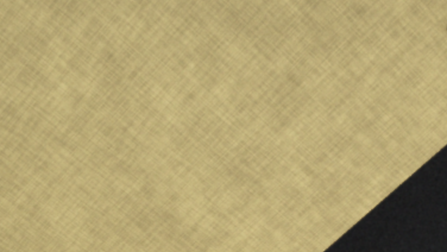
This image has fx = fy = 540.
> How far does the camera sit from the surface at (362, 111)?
roughly 41.5 centimeters
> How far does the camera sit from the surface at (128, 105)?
roughly 39.1 centimeters
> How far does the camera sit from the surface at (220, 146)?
roughly 41.1 centimeters
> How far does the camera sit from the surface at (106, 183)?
roughly 41.1 centimeters
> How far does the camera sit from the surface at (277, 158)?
roughly 42.0 centimeters
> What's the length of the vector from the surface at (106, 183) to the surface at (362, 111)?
roughly 20.1 centimeters
